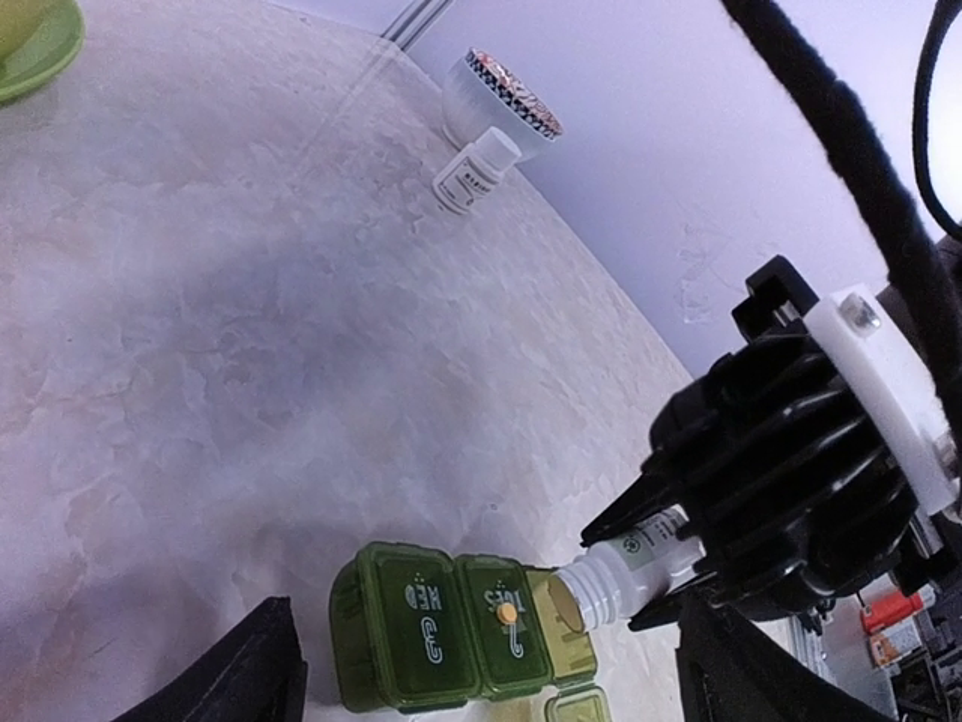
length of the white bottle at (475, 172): 6.4 centimeters
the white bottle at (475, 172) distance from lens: 33.5 centimeters
